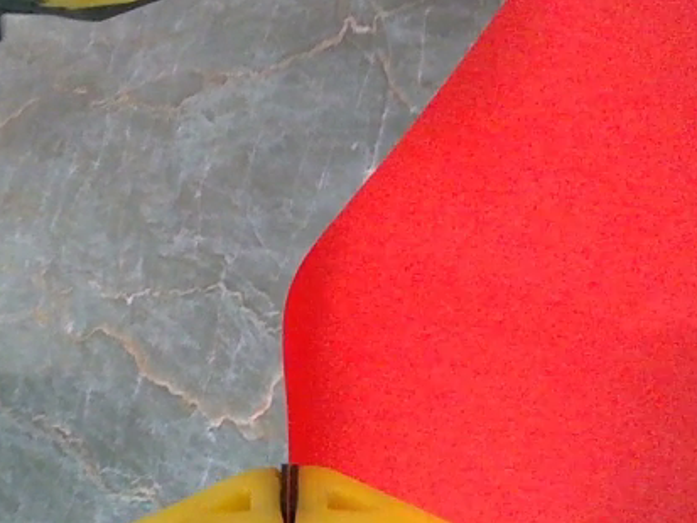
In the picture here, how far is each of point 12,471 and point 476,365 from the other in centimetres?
21.3

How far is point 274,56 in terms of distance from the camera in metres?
0.223

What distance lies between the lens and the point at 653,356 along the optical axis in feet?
0.375

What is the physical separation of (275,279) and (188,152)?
0.074m

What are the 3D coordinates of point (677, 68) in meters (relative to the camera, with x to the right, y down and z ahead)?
(0.061, -0.036, 0.127)

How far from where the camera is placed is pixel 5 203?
33.0cm

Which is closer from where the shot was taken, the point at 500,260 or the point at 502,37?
the point at 500,260

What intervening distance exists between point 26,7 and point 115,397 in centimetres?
16.5

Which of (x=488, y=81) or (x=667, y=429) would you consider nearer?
(x=667, y=429)

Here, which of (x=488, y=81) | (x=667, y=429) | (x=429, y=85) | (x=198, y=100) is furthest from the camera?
(x=198, y=100)

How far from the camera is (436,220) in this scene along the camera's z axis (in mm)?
150

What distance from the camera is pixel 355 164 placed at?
0.188 metres

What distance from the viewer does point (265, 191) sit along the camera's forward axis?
0.207m

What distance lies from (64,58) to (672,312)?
318mm

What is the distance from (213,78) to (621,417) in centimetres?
18.5

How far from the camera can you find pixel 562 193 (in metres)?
0.133

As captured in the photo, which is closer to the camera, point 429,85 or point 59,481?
point 429,85

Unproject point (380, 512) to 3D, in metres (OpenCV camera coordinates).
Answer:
(0.004, 0.029, 0.078)

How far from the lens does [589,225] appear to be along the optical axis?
12.7 centimetres

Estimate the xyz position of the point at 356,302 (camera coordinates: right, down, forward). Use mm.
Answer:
(2, 10, 158)

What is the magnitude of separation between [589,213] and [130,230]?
0.584ft

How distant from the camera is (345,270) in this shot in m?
0.163

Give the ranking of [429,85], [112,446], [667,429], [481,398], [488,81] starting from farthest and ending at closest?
[112,446], [429,85], [488,81], [481,398], [667,429]
